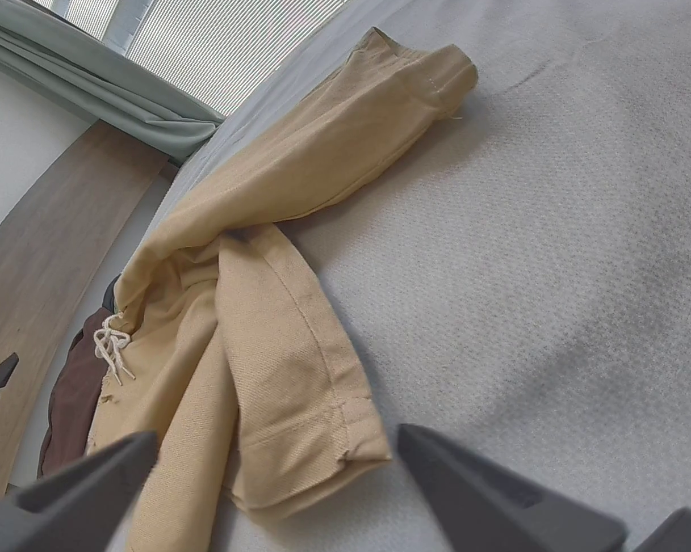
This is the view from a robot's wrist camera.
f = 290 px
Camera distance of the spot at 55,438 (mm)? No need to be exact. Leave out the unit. 282
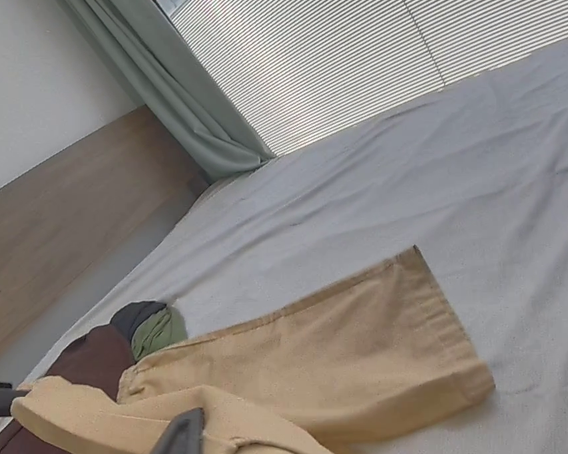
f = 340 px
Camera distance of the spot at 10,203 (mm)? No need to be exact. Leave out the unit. 858
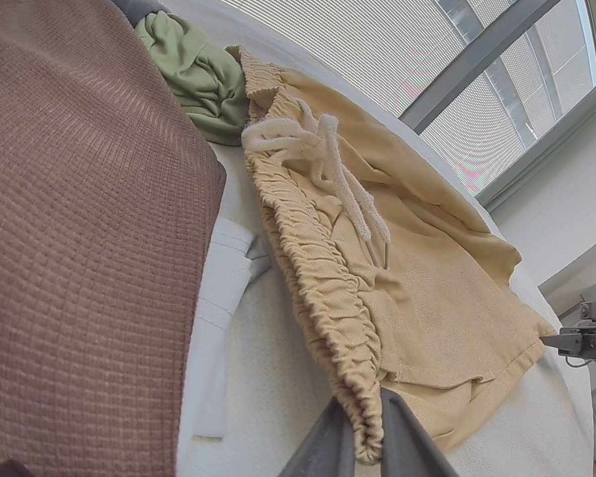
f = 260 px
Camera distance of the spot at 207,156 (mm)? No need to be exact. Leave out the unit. 130
